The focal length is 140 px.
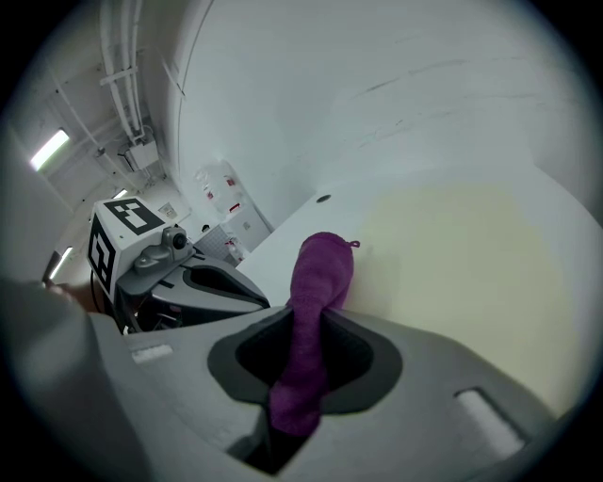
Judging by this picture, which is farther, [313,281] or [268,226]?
[268,226]

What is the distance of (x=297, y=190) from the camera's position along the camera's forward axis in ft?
2.670

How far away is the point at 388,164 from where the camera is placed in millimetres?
440

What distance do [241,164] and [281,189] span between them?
1.362 ft

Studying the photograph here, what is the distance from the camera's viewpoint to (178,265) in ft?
0.397

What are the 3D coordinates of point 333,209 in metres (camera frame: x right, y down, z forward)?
(0.106, -0.094, 0.469)

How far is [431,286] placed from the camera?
0.144 meters

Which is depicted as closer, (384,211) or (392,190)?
(384,211)

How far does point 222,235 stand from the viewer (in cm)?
244.6

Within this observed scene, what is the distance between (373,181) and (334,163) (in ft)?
0.630

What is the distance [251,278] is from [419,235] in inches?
15.70

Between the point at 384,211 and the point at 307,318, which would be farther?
the point at 384,211

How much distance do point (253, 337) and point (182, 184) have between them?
4421 mm

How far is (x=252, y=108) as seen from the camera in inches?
23.32

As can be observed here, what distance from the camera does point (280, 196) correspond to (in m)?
0.945

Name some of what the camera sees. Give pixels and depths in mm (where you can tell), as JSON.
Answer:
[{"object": "board", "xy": [471, 254]}, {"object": "cloth", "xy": [320, 273], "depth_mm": 109}]

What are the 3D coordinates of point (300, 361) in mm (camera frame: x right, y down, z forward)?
(-1, 96, 90)

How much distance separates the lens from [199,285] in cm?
10.7
